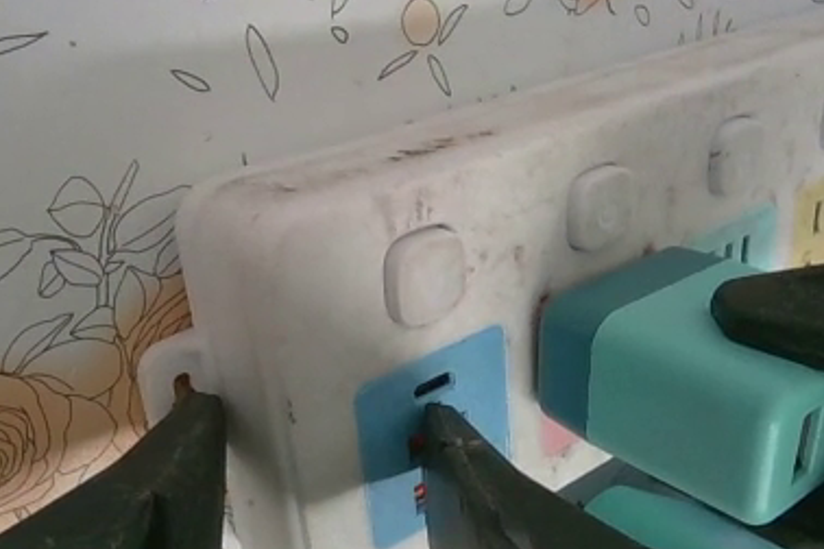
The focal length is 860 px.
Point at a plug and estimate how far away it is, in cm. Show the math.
Position in the image: (672, 384)
Edge pixels: (584, 281), (812, 487)
Size in pixels = √((812 - 584)² + (487 - 281)²) = 307 px
Physical size ≈ 5.0 cm
Distance from the camera = focal length × physical size / size in pixels = 860 × 5.0 / 307 = 14.0 cm
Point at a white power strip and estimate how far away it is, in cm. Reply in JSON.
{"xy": [323, 253], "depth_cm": 12.6}
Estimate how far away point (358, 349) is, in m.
0.135
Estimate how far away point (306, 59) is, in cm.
15.1
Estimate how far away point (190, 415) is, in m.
0.132
